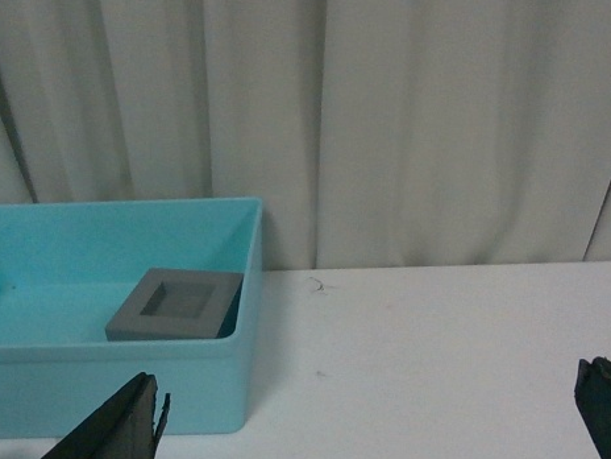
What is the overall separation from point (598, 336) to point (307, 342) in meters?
0.286

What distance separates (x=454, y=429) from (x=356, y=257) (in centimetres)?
24.9

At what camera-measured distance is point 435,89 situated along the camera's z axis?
1.703ft

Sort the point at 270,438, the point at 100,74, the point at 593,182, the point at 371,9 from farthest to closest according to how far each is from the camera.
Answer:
the point at 593,182 > the point at 100,74 > the point at 371,9 > the point at 270,438

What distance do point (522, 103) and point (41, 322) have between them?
542 millimetres

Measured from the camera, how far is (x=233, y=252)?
58.4cm

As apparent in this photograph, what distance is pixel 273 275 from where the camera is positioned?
0.612 metres

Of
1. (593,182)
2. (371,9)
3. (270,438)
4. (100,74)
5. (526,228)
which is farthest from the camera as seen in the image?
(526,228)

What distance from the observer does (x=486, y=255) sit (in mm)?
629

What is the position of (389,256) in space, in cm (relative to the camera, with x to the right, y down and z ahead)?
(9.8, 3.2, 61.6)

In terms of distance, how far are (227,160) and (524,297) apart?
35.2 cm

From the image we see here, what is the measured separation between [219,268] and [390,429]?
0.271 meters

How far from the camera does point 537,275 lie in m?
0.603

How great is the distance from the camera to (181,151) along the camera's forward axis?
54.1 centimetres

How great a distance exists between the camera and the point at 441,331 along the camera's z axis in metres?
0.518

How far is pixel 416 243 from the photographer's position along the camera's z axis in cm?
61.7

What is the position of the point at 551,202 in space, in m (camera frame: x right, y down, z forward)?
(0.272, -0.030, 0.581)

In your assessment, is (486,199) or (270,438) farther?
(486,199)

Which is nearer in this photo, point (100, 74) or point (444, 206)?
point (100, 74)

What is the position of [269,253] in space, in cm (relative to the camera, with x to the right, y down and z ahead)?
(-4.2, 2.9, 61.3)

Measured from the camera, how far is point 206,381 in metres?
0.374

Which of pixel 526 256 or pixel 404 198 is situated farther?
pixel 526 256

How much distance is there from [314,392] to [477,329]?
185mm
